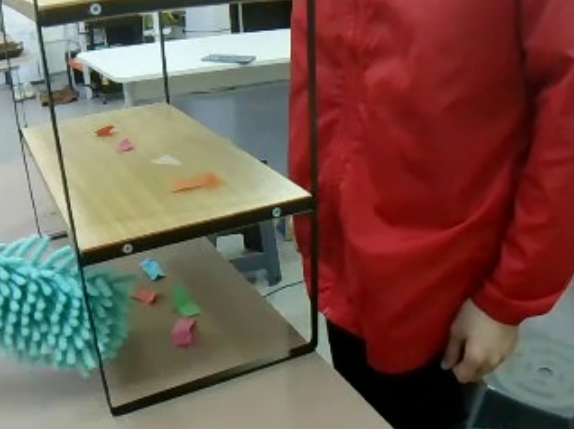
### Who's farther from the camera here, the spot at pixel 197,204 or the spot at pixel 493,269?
spot at pixel 493,269

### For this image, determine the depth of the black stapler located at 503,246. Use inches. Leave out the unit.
no black stapler in view

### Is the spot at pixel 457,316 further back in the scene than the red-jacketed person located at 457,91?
yes

